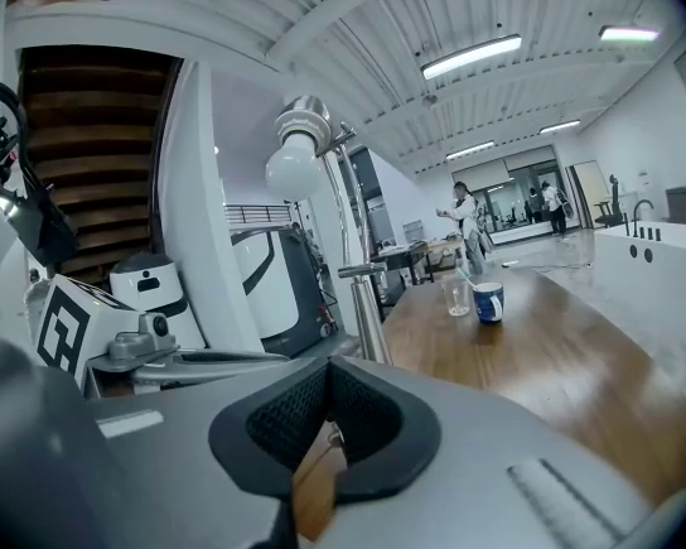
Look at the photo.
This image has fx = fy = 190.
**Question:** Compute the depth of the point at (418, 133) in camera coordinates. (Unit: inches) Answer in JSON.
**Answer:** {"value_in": 117.2}

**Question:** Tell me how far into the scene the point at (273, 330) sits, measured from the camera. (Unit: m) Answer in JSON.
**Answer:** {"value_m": 1.279}

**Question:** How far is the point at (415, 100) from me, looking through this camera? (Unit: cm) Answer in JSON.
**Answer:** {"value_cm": 198.8}

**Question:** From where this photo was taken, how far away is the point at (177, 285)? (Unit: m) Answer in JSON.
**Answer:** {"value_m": 1.157}

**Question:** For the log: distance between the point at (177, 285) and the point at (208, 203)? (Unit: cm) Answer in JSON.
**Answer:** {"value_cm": 81.6}

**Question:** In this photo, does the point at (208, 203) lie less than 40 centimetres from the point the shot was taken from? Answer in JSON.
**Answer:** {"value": false}

